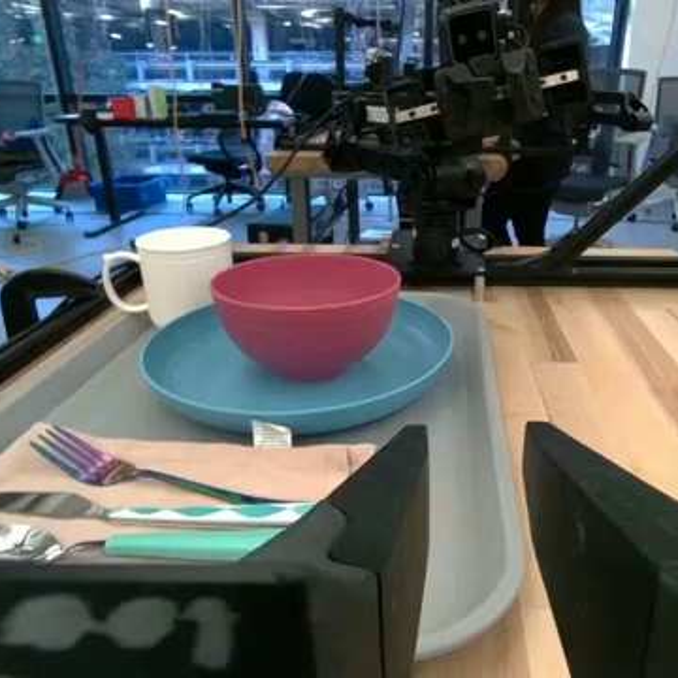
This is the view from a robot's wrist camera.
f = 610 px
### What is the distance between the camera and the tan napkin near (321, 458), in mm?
Maybe 387 mm.

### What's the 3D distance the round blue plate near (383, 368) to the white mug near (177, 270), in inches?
My estimate is 8 in.

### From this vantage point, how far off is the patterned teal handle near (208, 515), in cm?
Approximately 34 cm.

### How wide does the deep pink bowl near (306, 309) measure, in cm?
Probably around 13 cm.

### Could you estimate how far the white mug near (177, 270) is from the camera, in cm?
That's 54 cm.

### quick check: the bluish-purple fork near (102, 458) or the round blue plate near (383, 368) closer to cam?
The bluish-purple fork is closer.

